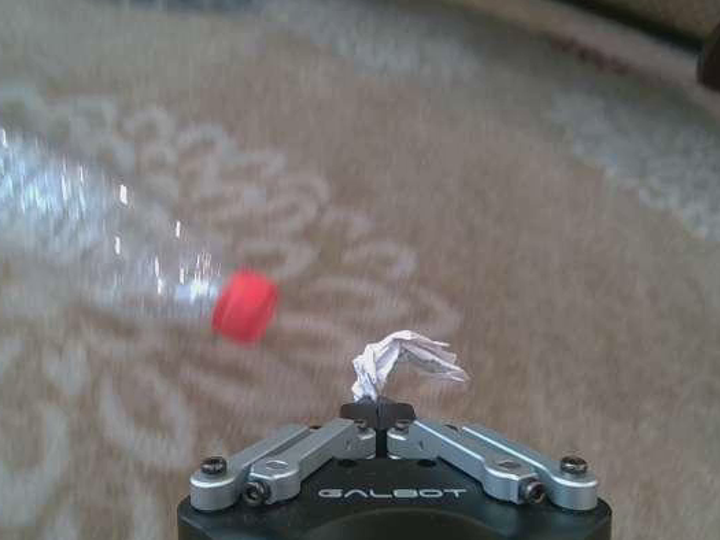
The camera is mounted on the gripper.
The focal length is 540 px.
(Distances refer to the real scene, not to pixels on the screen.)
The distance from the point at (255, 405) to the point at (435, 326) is 0.12 m.
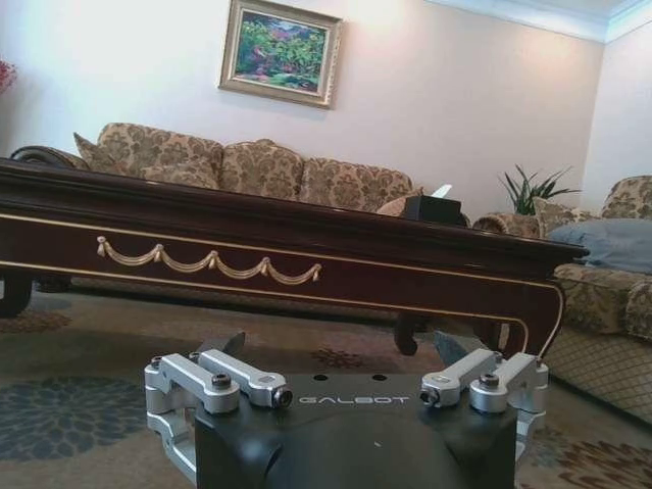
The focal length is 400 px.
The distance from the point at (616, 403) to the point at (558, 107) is 2.74 m.
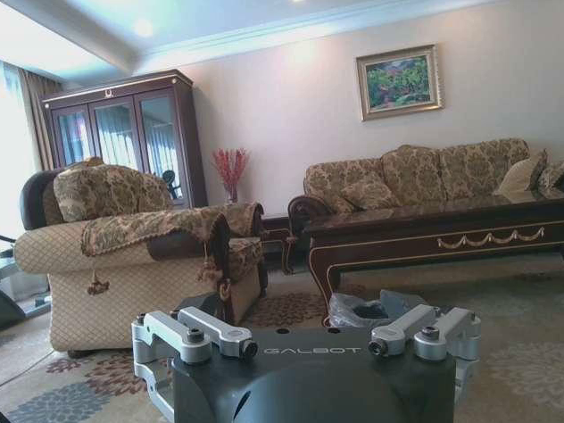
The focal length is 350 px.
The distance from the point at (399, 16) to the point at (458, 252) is 2.92 m.
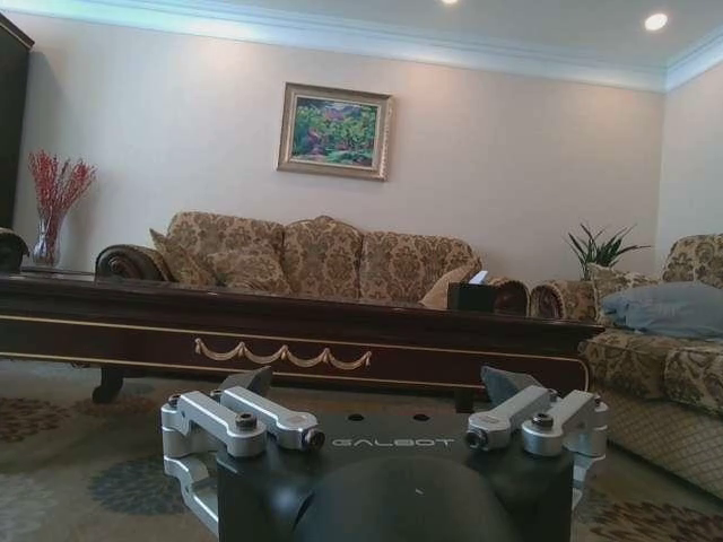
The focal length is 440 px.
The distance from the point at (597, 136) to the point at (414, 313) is 3.11 m.
